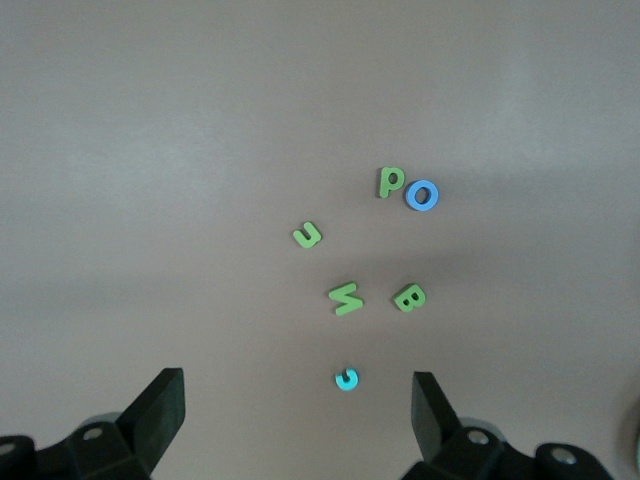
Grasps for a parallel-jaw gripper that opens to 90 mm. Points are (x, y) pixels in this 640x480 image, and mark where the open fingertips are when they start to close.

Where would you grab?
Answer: [[337, 353], [354, 396]]

